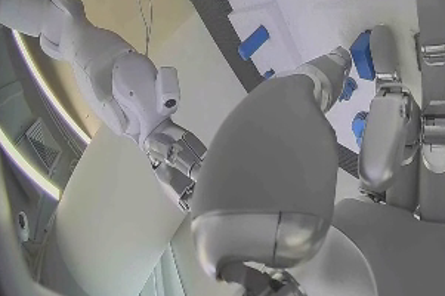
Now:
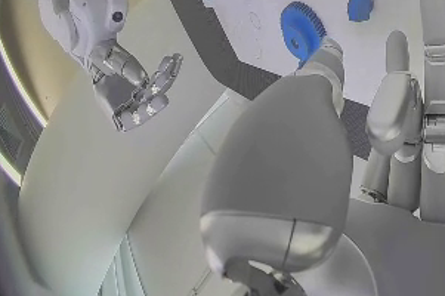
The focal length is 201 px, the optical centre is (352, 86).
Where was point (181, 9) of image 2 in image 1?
[227, 55]
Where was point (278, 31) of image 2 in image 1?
[346, 120]
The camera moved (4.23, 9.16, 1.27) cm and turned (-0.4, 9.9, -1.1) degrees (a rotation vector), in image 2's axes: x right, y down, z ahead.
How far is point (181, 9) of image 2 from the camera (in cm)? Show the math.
In image 1: (227, 55)
Lens distortion: too large to triangulate
Estimated depth ≈ 43.4 cm
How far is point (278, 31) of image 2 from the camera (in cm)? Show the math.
In image 1: (346, 120)
Lens distortion: too large to triangulate
Estimated depth ≈ 25.1 cm
